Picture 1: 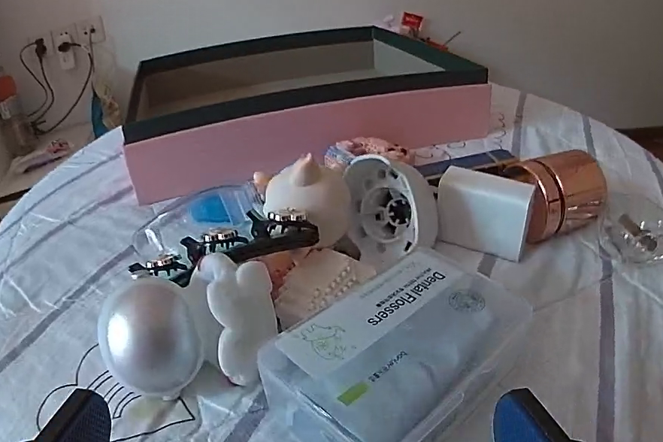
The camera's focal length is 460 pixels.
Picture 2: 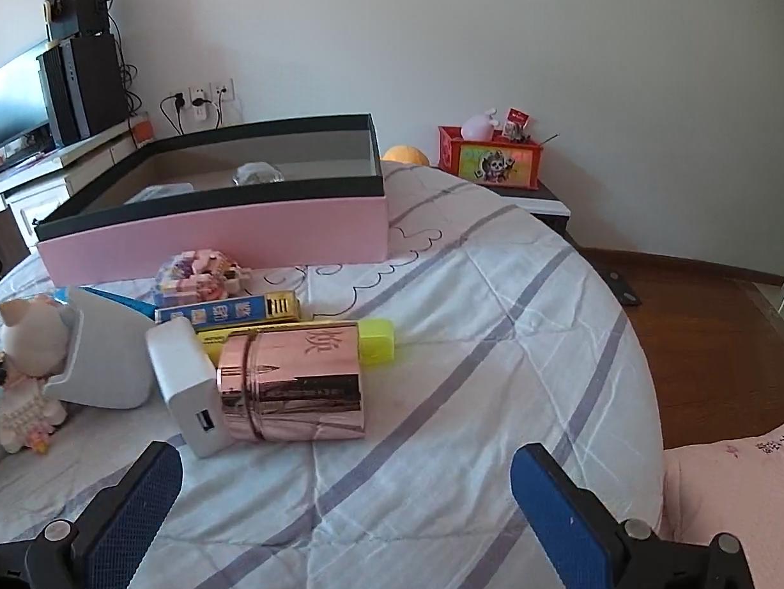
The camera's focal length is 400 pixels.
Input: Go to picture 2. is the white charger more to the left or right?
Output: Left.
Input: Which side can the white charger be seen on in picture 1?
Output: Right.
